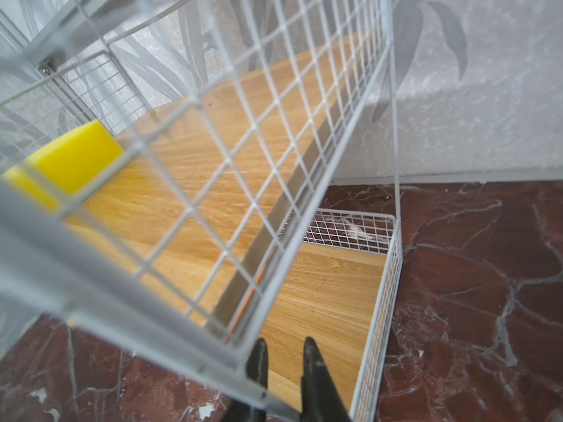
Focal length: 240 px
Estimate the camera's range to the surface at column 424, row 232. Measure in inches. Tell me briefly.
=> I'd say 12.8 in.
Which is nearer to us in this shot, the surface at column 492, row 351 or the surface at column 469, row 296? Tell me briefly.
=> The surface at column 492, row 351, it seems.
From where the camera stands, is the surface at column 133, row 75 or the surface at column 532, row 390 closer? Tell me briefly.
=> The surface at column 532, row 390 is in front.
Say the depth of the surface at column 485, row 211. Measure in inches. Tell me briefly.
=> I'd estimate 12.2 in.
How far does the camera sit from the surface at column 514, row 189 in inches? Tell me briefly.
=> About 12.4 in from the camera.
